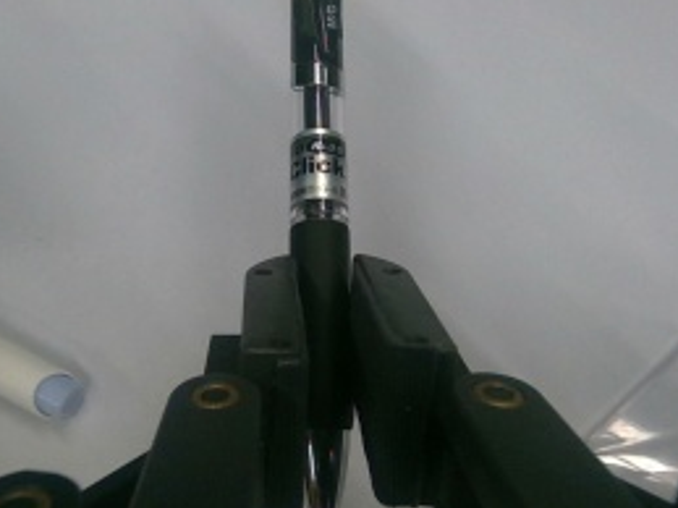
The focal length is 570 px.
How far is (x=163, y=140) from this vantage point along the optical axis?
17.5 cm

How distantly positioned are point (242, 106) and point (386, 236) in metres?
0.063

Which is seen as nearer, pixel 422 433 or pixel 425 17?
pixel 422 433

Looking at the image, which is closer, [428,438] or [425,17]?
[428,438]

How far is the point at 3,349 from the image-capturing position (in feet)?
0.443

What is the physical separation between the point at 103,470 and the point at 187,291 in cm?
5.1

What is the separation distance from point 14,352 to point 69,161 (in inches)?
2.56

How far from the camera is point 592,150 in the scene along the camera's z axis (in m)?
0.178

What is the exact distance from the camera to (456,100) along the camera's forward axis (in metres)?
0.184

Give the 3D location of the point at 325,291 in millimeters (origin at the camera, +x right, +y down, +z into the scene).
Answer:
(-2, 6, 89)

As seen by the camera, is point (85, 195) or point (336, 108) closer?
point (336, 108)

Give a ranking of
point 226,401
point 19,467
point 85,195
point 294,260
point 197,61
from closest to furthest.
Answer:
point 226,401, point 294,260, point 19,467, point 85,195, point 197,61

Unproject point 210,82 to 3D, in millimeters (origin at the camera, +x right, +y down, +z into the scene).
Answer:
(-42, -56, 184)

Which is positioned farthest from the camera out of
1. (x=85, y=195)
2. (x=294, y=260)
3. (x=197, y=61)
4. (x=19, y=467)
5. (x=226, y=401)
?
(x=197, y=61)

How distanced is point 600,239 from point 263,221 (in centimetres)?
9.3

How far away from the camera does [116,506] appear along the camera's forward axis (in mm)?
57

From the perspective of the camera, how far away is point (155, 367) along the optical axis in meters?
0.146

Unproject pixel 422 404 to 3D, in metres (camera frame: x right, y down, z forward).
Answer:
(0.010, 0.019, 0.075)

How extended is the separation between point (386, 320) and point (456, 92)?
0.411 ft

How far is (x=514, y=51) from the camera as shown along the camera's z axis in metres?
0.193

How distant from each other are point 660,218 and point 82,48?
7.40 inches

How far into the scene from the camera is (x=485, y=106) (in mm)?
184

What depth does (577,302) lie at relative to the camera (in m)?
0.159
